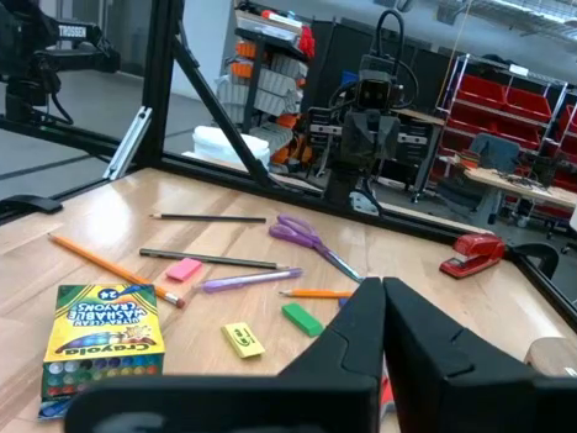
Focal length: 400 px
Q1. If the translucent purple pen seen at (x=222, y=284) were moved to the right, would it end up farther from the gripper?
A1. no

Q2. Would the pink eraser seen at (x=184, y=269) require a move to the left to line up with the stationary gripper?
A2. no

